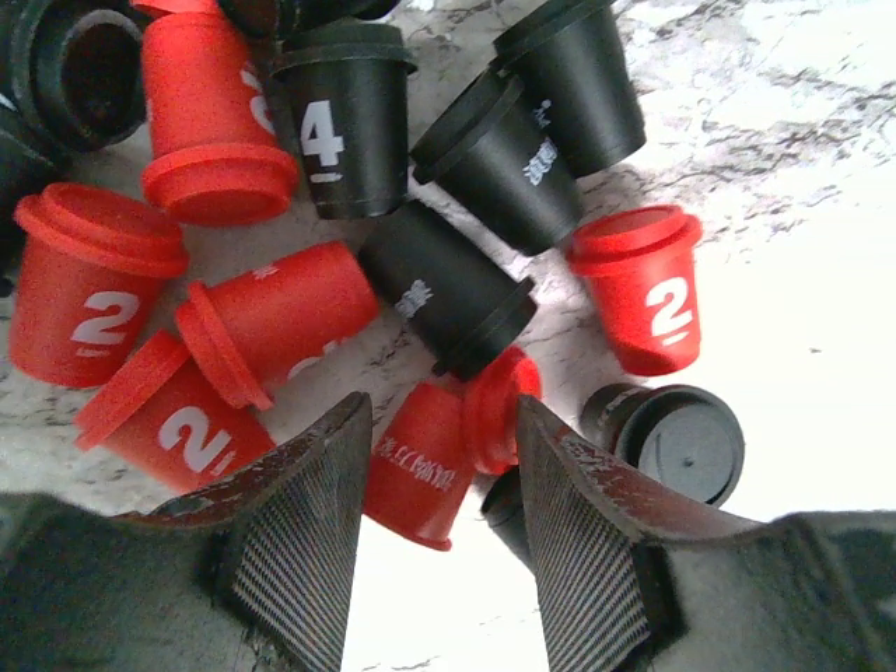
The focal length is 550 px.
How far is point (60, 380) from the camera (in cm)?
13.0
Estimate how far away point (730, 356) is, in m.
0.181
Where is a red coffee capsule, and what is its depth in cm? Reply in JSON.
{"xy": [101, 258], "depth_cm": 11.8}
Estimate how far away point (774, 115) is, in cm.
17.4
